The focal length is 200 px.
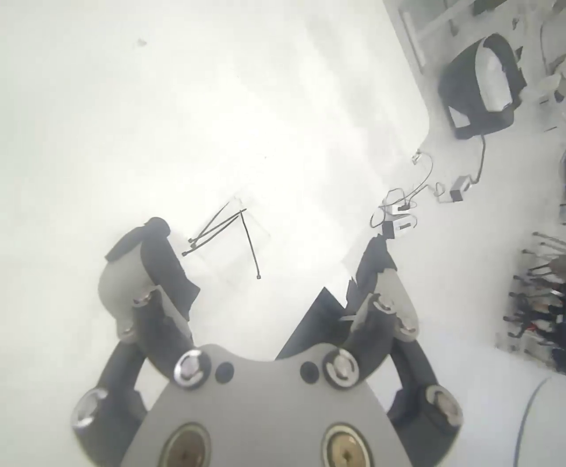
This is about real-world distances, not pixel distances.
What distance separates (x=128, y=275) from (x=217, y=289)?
7.58 inches

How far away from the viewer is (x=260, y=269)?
29.2cm

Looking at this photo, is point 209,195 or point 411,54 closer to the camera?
point 209,195

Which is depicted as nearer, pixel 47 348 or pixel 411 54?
pixel 47 348

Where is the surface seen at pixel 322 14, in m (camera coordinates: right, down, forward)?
(0.084, -0.366, 0.332)

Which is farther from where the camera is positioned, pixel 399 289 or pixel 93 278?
pixel 93 278

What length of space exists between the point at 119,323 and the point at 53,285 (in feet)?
0.645

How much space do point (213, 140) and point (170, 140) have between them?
0.170ft

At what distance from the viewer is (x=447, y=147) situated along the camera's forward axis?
1.692m

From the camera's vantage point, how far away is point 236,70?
27.1 cm

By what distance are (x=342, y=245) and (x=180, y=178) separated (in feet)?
0.941

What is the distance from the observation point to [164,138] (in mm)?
234

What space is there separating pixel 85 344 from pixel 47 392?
5.0 centimetres

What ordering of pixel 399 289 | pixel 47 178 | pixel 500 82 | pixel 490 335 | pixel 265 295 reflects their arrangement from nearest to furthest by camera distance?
pixel 399 289
pixel 47 178
pixel 265 295
pixel 500 82
pixel 490 335

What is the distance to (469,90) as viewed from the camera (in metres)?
1.435

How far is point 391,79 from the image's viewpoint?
415mm

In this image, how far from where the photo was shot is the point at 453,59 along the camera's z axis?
1.681 metres

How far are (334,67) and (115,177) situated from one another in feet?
1.268

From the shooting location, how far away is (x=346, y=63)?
1.174 ft

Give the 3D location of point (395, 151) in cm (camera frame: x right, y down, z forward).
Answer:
(26.7, -17.4, 42.6)

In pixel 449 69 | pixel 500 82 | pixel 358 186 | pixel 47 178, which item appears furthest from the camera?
pixel 449 69

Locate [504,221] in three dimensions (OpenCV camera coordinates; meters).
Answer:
(2.672, -0.115, 2.268)

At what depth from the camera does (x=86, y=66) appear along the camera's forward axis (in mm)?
202
